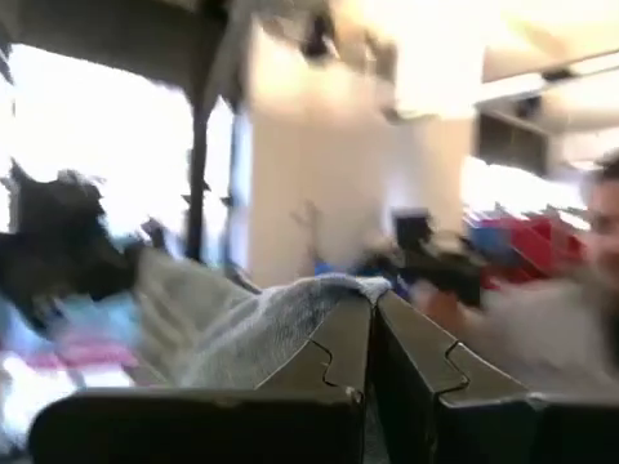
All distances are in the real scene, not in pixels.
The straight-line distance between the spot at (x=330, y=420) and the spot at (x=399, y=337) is 4.4 cm.
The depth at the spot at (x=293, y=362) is 6.6 cm.
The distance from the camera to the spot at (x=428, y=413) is 5.9 cm.
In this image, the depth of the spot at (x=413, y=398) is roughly 6.7 cm.
